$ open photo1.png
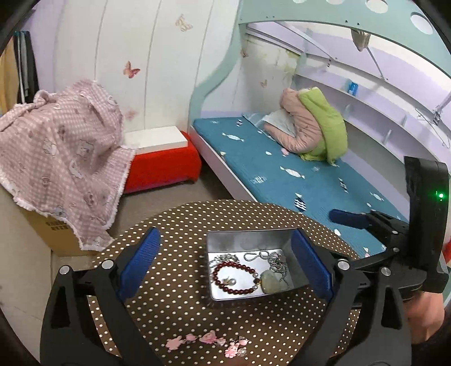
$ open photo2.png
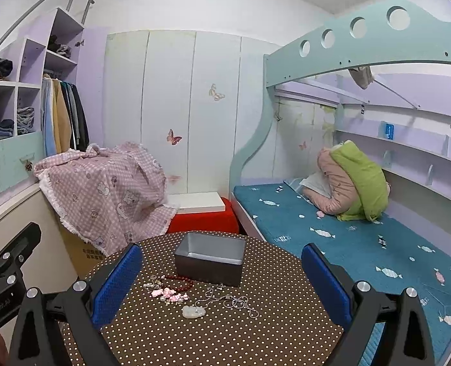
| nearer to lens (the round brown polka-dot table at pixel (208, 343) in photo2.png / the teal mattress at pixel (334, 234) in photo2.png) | the round brown polka-dot table |
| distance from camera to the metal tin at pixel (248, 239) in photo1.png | 24.3 centimeters |
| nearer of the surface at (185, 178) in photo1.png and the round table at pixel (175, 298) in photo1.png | the round table at pixel (175, 298) in photo1.png |
